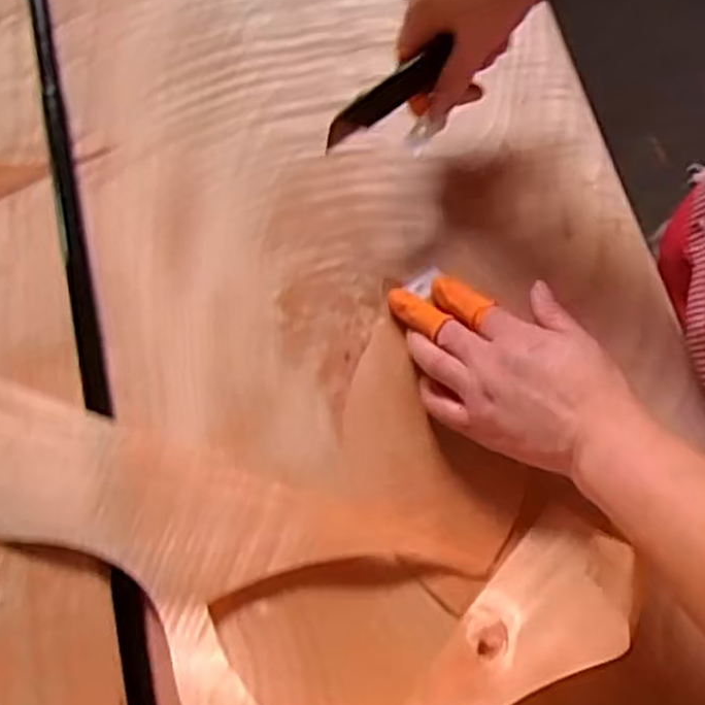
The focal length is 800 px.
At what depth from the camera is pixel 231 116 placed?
1.814 feet

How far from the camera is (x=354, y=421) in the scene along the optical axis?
1.635 feet

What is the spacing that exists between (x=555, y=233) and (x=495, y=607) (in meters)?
0.238

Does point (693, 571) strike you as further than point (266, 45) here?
No

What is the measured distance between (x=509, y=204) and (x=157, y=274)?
236mm

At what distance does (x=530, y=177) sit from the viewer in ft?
1.762

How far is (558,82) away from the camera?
55.8 centimetres

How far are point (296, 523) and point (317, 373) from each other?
0.093 m

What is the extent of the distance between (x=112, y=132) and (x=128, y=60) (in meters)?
0.055

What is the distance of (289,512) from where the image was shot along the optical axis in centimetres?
47.8

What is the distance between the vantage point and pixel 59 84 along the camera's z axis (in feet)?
1.835

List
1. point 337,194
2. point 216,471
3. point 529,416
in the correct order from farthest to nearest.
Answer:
point 337,194 → point 216,471 → point 529,416

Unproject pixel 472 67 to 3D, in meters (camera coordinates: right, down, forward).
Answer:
(0.072, -0.170, 0.478)

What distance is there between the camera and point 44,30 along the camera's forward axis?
1.875ft

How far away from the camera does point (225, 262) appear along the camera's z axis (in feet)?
1.718

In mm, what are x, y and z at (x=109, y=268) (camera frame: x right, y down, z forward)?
(-159, -55, 524)

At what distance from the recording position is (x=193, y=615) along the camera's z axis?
0.456 m

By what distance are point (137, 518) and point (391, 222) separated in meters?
0.246

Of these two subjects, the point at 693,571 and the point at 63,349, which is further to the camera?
the point at 63,349

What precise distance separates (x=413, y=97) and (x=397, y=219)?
0.265 feet

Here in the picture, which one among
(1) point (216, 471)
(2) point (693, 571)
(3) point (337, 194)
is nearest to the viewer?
(2) point (693, 571)

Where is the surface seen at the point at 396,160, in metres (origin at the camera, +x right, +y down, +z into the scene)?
(0.029, -0.129, 0.538)

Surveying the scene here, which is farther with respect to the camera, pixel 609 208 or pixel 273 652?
pixel 609 208
